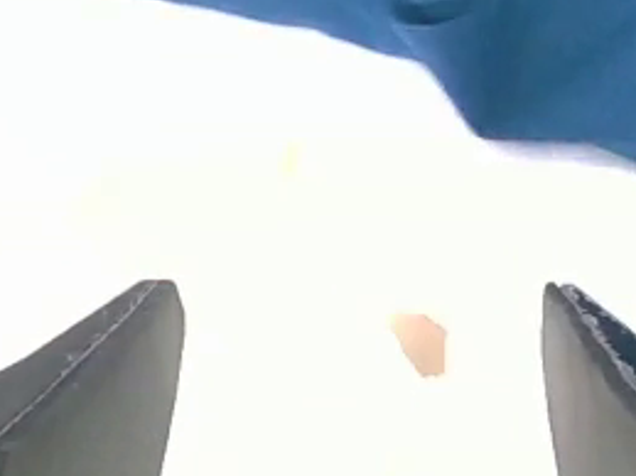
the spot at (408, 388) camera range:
24.4 cm
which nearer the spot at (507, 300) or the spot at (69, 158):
the spot at (507, 300)
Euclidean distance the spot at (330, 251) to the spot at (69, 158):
8.4 cm
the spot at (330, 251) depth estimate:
25.3 cm
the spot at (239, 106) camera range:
26.4 cm
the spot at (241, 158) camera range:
26.3 cm
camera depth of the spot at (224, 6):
25.4 cm
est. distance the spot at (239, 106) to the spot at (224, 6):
2.8 cm
